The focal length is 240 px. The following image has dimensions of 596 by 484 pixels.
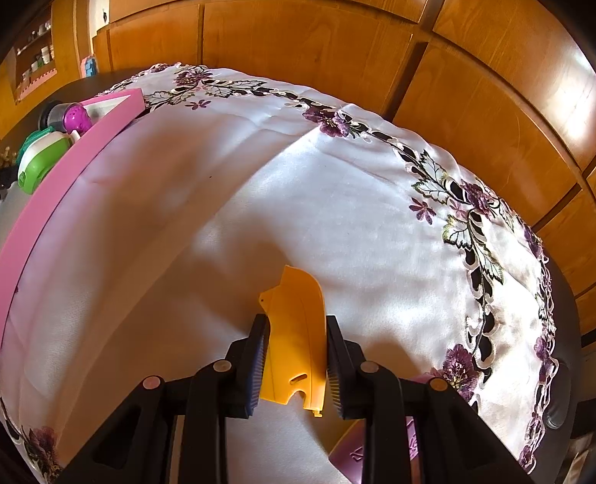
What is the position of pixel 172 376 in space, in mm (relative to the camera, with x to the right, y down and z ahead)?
(-63, 66, 91)

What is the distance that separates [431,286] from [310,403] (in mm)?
121

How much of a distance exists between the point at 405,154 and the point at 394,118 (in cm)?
14.1

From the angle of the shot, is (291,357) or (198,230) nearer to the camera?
(291,357)

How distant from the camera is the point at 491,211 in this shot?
230 millimetres

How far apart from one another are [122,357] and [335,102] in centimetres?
35.0

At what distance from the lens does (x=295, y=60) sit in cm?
30.8

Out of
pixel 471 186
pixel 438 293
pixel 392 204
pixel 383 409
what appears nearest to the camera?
pixel 383 409

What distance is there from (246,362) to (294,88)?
1.100ft

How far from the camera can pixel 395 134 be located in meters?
0.260

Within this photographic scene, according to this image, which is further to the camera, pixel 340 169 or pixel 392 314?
pixel 340 169

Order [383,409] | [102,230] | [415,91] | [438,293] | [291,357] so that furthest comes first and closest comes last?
[415,91]
[438,293]
[102,230]
[291,357]
[383,409]

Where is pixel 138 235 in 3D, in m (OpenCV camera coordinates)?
(-0.101, -0.006, 0.125)

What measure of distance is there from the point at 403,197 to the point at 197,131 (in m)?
0.200

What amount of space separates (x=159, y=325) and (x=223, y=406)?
0.218 ft

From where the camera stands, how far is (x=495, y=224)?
0.716 ft

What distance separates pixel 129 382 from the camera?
0.081m

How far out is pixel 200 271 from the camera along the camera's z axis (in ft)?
0.406

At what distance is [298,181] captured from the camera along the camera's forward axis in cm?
17.6

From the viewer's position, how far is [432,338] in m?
0.130

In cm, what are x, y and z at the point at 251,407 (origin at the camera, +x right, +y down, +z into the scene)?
(-1.5, 5.4, 6.2)

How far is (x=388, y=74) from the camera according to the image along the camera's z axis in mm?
274
